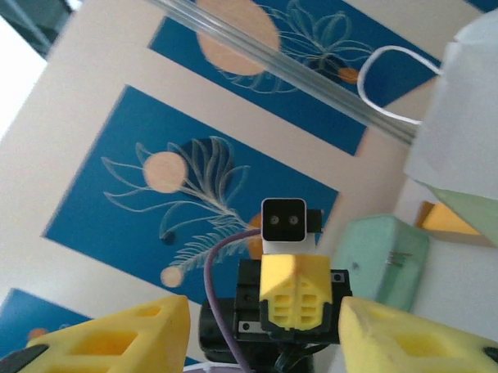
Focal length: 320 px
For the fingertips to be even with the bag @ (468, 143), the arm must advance 18.9 cm.
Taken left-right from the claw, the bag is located 17.0 cm to the right.
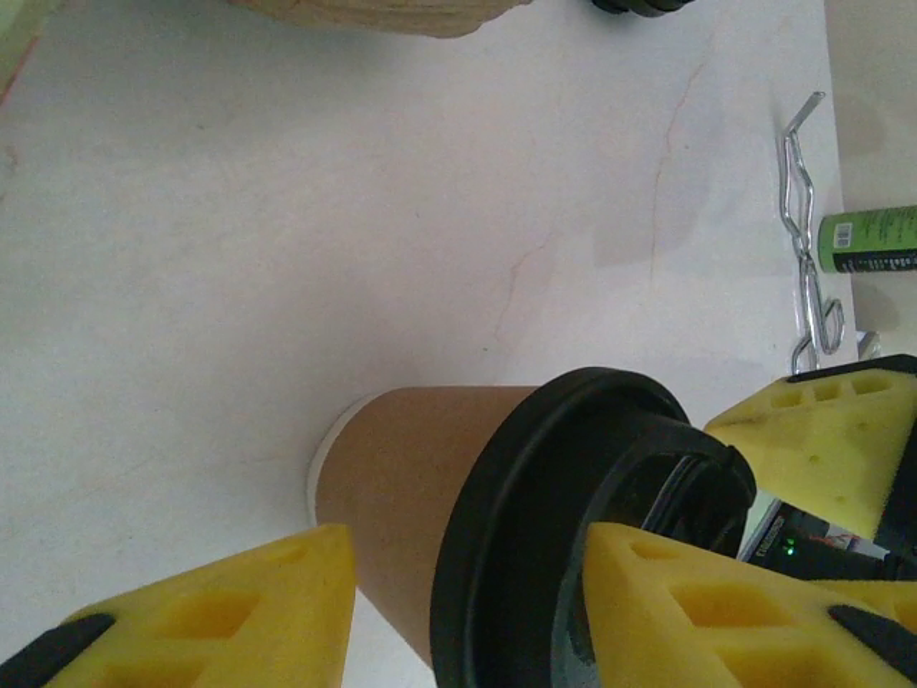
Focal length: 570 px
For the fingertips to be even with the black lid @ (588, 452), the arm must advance 1.9 cm.
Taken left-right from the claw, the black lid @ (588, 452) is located 2.3 cm to the right.
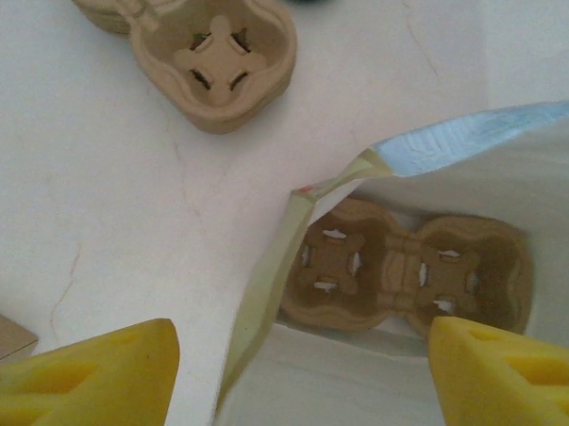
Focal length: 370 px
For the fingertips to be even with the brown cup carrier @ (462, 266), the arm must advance 21.9 cm.
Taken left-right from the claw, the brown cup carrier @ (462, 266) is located 15.4 cm to the right.
